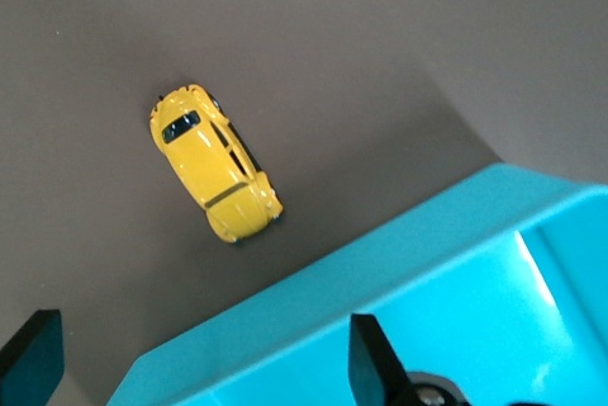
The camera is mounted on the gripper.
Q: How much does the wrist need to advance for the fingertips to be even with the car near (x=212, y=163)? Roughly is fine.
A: around 14 centimetres
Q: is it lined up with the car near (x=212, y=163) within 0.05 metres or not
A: yes
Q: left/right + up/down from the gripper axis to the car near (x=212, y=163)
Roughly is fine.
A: left by 1 centimetre, then up by 3 centimetres
